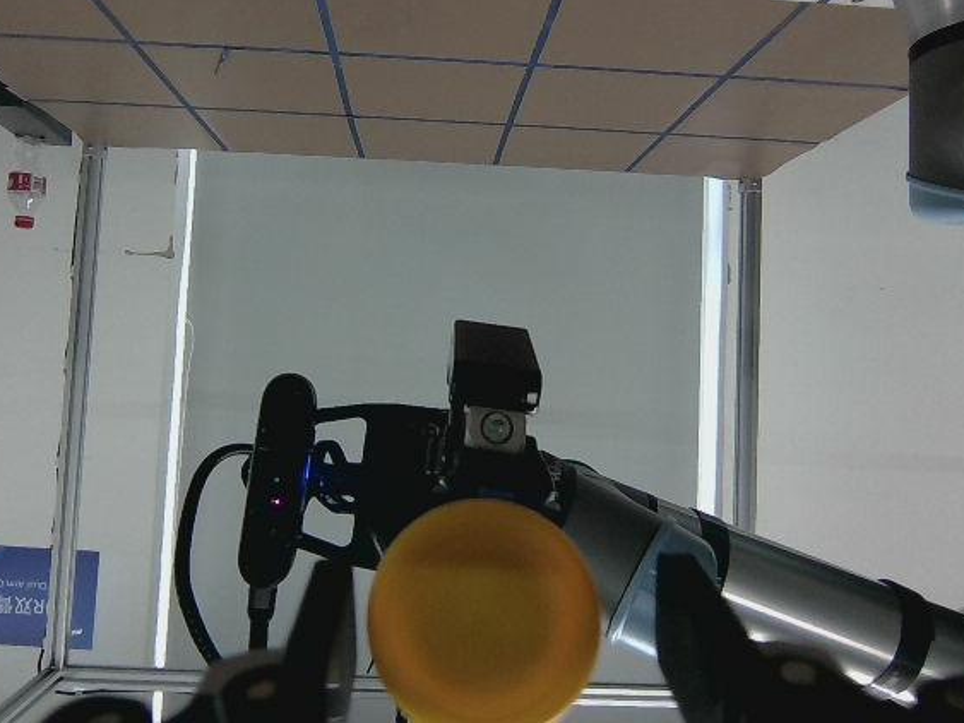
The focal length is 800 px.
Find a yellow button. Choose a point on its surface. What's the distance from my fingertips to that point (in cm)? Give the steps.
Where the fingertips would meet: pixel (503, 598), depth: about 16.0 cm
Yellow button: pixel (485, 615), depth: about 18.0 cm
Ahead = object depth - fingertip depth = 18.0 - 16.0 = 2.0 cm
Right of the fingertips: about -0.3 cm
Down from the fingertips: about 1.1 cm
Straight-line distance = sqrt(ahead^2 + right^2 + down^2) = sqrt(2.0^2 + (-0.3)^2 + 1.1^2) = 2.3 cm
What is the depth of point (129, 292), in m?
2.453
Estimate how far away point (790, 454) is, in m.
2.435
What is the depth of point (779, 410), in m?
2.441
